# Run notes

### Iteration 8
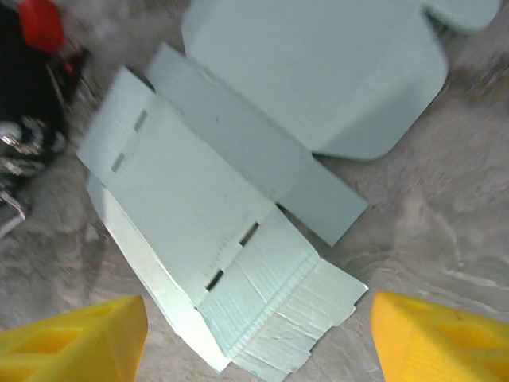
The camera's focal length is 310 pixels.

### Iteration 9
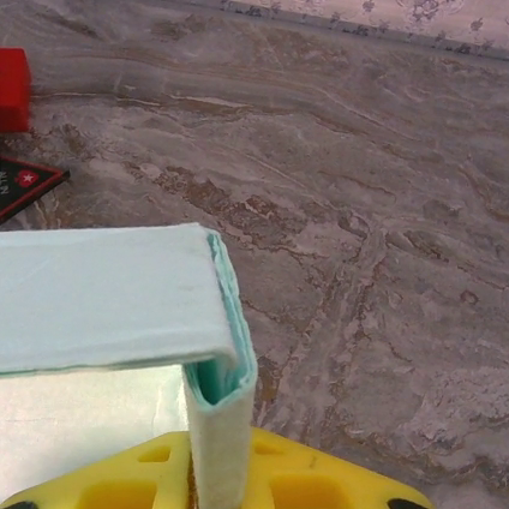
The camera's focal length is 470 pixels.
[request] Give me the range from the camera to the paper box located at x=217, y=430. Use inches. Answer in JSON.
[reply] {"estimate_in": 2}
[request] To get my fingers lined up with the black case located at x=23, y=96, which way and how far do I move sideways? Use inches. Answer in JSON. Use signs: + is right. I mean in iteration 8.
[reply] {"right_in": -10}
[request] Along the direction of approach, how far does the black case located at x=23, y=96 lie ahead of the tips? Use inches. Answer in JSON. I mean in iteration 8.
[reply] {"estimate_in": 11}
